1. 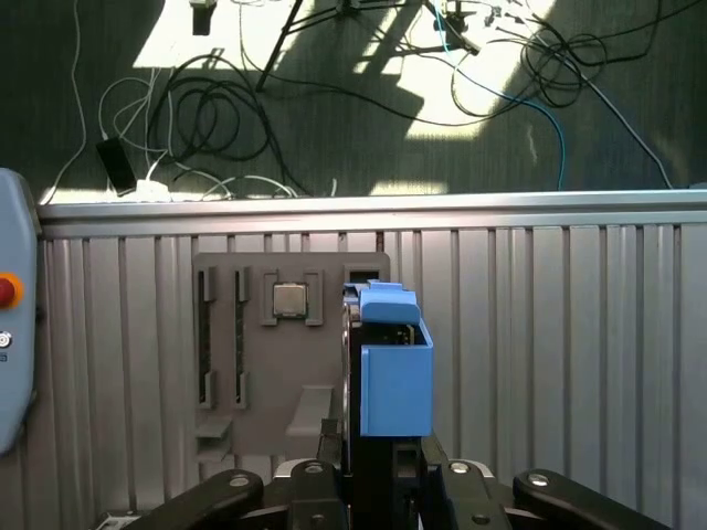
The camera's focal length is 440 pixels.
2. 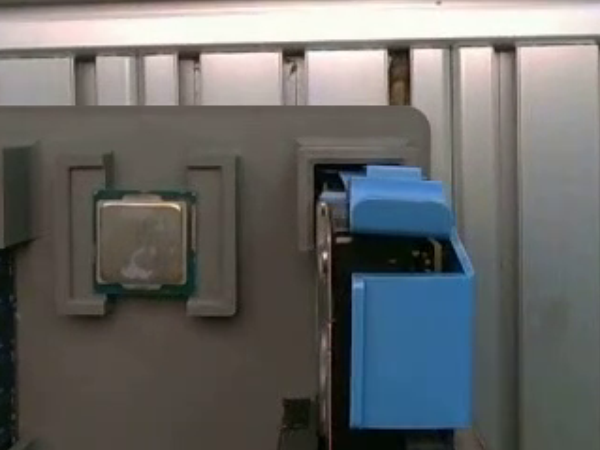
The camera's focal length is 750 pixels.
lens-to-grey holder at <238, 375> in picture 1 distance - 443 mm
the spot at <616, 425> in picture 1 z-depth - 470 mm
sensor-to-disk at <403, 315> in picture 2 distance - 123 mm
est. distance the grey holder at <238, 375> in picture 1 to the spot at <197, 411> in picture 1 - 72 mm
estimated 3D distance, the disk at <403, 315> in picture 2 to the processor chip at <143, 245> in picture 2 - 164 mm
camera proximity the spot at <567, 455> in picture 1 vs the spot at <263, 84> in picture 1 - the spot at <567, 455> in picture 1
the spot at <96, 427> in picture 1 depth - 478 mm
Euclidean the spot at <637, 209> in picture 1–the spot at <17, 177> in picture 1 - 650 mm
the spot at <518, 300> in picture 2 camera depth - 286 mm
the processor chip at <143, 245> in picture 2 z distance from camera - 270 mm
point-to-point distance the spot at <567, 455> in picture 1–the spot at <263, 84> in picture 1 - 1229 mm
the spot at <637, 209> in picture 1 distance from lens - 463 mm
